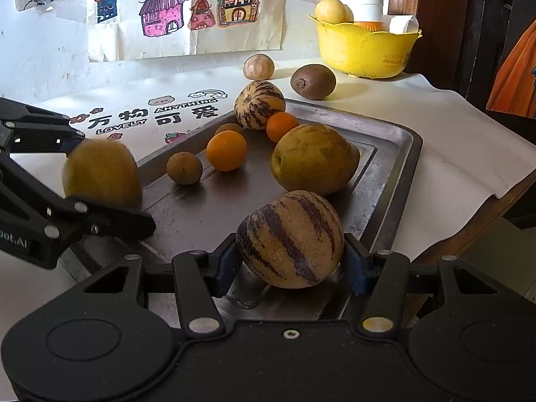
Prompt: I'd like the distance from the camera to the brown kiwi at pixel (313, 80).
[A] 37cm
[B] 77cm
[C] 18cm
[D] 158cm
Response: A

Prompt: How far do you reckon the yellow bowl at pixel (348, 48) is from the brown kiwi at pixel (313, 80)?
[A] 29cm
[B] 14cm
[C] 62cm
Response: B

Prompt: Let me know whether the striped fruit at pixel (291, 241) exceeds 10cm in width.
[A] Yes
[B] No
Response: B

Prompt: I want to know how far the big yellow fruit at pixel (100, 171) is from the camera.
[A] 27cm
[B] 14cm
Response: B

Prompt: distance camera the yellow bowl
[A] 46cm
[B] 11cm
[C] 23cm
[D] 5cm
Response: A

